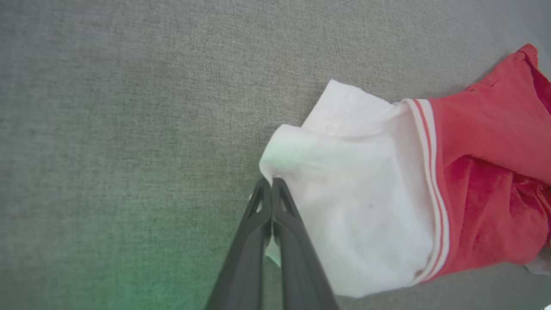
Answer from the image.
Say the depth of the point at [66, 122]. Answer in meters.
0.081 m from the camera.
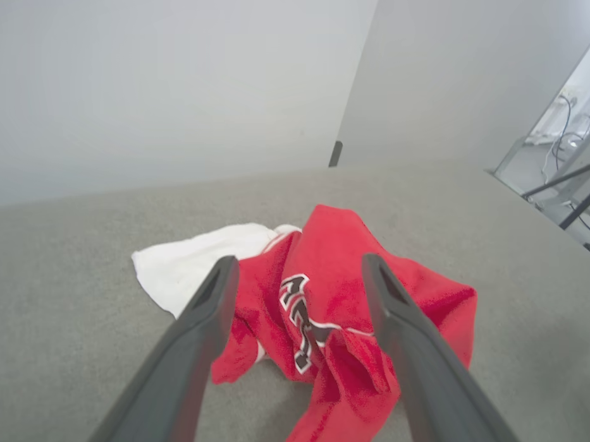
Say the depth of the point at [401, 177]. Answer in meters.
0.500 m from the camera.
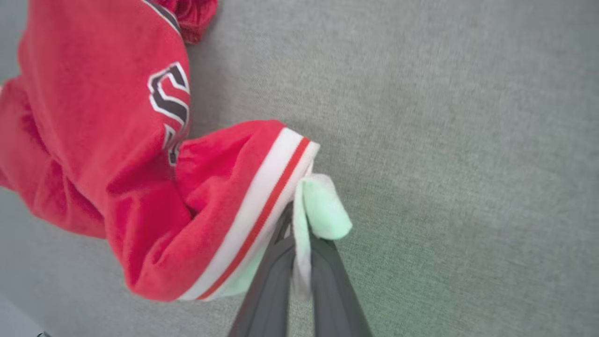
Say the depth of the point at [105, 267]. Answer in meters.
0.166 m from the camera.
